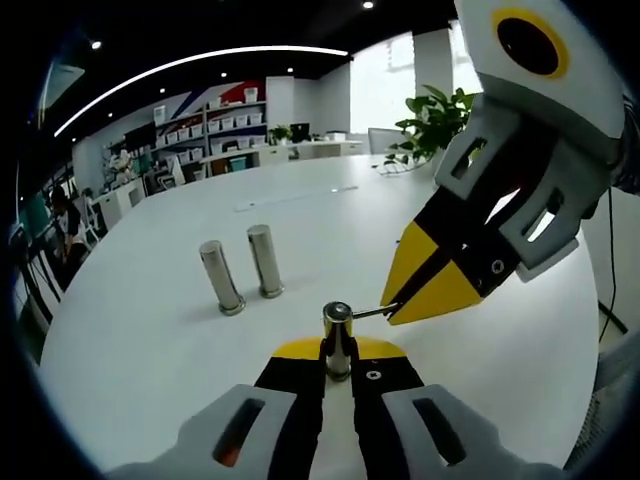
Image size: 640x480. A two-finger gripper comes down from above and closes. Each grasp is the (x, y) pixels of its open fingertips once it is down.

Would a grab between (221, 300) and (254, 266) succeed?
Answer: No

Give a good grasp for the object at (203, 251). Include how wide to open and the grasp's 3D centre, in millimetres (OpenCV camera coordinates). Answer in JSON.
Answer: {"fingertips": [[198, 285], [241, 268]], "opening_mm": 42, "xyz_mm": [-94, 27, 157]}

